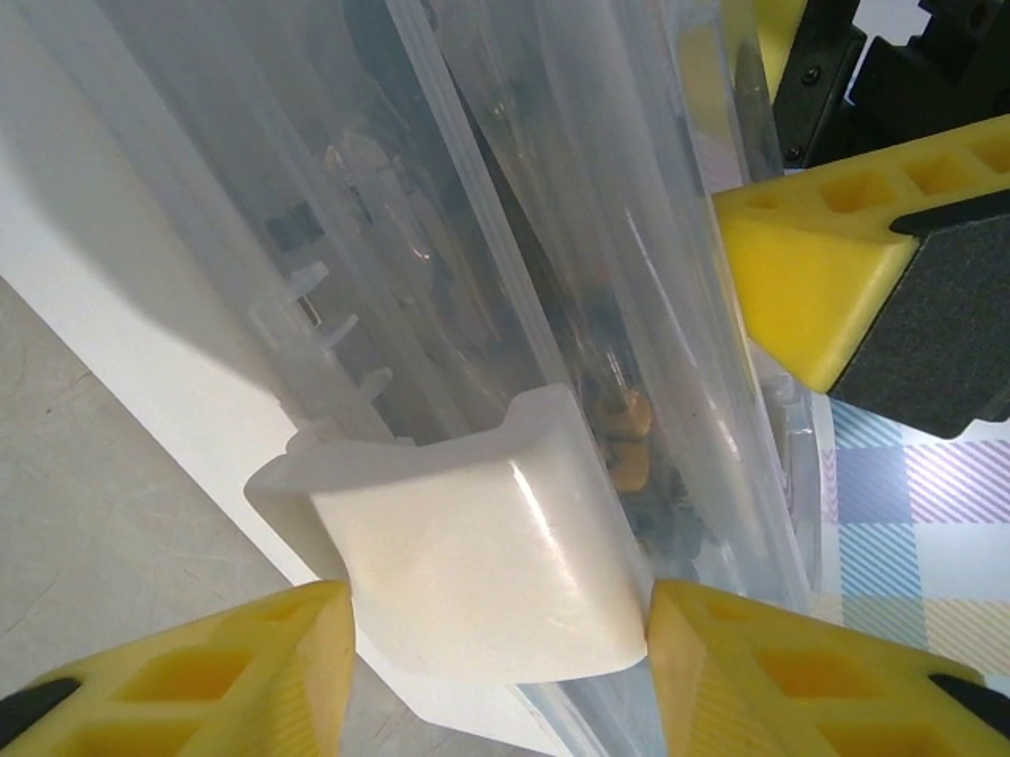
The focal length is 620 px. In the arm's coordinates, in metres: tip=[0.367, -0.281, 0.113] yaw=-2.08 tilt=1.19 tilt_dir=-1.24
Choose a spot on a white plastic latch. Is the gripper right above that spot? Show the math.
White plastic latch: at (475, 585)
Going straight down, the gripper lands at: (501, 615)
Offset right in the image ≈ -0.007 m
Offset up in the image ≈ 0.005 m
Image right, in the arm's axes = (cos(yaw), sin(yaw)) = (cos(-2.08), sin(-2.08)) = (-0.487, -0.873)
Image up, in the arm's axes = (-sin(yaw), cos(yaw)) = (0.873, -0.487)
Move = offset right * image right + offset up * image up = -0.007 * (-0.487, -0.873) + 0.005 * (0.873, -0.487) = (0.008, 0.004) m
New position = tip + move = (0.367, -0.281) + (0.008, 0.004) = (0.375, -0.277) m
Distance to move = sqrt(0.008^2 + 0.004^2) = 0.009 m
Lined up (within 0.02 m)? 0.009 < 0.02, so yes
